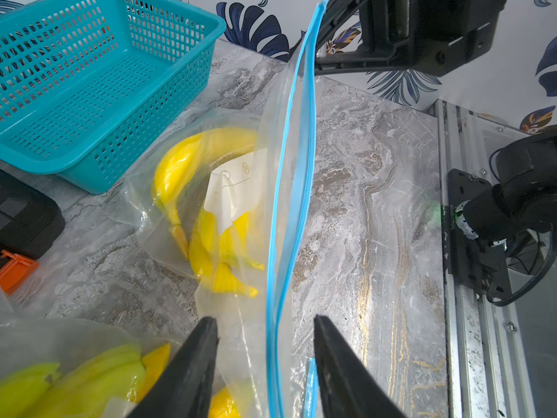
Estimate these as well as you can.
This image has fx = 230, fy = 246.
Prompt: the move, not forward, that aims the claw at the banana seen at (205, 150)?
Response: 70 millimetres to the left; 12 millimetres up.

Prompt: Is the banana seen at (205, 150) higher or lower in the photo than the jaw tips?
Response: Higher.

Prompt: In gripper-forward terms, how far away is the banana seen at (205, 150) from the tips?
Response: Approx. 199 millimetres.

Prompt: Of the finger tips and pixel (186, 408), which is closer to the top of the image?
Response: The finger tips.

